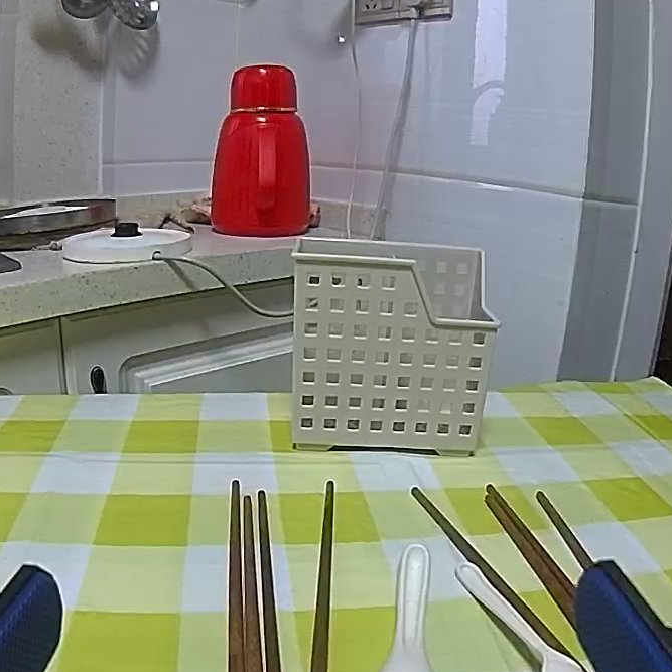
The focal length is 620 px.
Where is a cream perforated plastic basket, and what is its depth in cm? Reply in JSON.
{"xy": [388, 350], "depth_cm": 43.1}
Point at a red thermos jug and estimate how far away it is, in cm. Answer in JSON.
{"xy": [262, 153], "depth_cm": 74.4}
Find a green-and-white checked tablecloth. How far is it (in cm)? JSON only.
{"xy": [81, 501], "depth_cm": 38.2}
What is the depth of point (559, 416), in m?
0.547
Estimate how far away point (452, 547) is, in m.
0.358
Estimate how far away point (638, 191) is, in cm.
73.5
